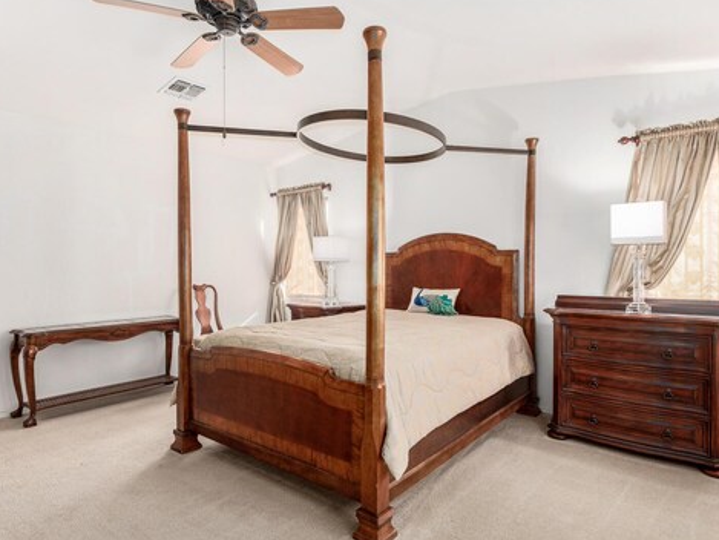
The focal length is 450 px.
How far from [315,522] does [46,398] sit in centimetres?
310

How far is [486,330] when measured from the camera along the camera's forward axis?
337 centimetres

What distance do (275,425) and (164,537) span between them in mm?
710

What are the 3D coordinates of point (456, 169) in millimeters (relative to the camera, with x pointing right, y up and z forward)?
(976, 1020, 4585)

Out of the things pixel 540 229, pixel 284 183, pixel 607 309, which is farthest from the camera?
pixel 284 183

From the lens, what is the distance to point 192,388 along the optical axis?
3.03m

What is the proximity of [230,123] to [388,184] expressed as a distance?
1.83 m

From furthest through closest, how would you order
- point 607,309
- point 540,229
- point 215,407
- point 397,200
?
point 397,200 → point 540,229 → point 607,309 → point 215,407

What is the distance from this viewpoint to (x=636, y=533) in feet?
7.12

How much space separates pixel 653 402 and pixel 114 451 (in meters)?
3.60

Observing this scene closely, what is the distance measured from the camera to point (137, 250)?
15.4 feet

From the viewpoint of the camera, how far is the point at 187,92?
396cm

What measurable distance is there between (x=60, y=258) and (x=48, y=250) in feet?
0.40

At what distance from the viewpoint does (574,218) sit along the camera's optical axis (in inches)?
153

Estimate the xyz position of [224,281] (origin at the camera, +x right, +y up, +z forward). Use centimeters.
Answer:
(-167, -14, 556)

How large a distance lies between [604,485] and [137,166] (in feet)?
16.0

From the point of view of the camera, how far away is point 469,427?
9.57 feet

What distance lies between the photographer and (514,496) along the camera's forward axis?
2.51 meters

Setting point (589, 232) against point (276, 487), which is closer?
point (276, 487)

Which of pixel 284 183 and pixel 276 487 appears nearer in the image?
pixel 276 487

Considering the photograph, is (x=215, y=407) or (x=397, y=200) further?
(x=397, y=200)

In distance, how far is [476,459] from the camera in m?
2.99

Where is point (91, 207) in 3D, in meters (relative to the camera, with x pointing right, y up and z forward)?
(-2.60, 0.60, 4.33)
